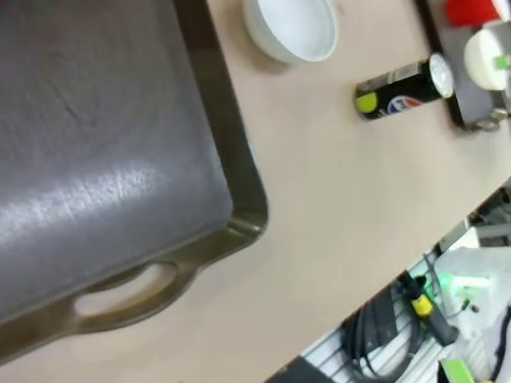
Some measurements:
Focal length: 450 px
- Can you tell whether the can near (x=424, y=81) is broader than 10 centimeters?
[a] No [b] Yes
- [a] No
